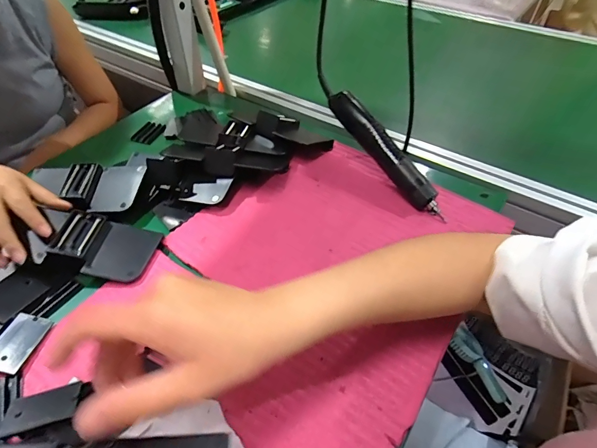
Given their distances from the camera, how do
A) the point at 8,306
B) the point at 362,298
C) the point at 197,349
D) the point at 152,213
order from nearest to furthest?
the point at 197,349 < the point at 362,298 < the point at 8,306 < the point at 152,213

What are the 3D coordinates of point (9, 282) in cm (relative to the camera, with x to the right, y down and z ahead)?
(-30.0, 6.1, 37.9)

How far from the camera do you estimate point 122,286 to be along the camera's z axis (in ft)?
1.299

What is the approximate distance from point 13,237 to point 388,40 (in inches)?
46.17

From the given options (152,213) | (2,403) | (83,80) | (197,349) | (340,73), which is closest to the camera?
(197,349)

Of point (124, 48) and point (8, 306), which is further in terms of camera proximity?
point (124, 48)

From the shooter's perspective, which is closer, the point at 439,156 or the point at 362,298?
the point at 362,298

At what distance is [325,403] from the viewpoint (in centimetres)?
32.0

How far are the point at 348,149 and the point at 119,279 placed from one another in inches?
14.24

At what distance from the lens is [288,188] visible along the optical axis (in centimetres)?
50.7

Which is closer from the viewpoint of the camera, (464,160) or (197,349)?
(197,349)

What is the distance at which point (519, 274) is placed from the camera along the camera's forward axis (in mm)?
288

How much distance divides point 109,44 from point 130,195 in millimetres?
592

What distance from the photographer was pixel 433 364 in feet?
1.125

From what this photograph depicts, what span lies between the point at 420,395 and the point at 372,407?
4.4cm

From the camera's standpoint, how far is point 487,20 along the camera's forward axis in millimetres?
950

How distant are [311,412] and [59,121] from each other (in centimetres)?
82.0

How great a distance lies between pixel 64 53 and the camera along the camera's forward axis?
0.743m

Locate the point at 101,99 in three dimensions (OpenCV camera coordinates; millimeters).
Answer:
(-439, -277, 818)

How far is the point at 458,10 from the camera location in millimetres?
970

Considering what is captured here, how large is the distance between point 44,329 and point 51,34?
0.591m

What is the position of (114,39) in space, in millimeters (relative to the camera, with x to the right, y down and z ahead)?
(-433, -433, 864)

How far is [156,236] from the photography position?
0.435m
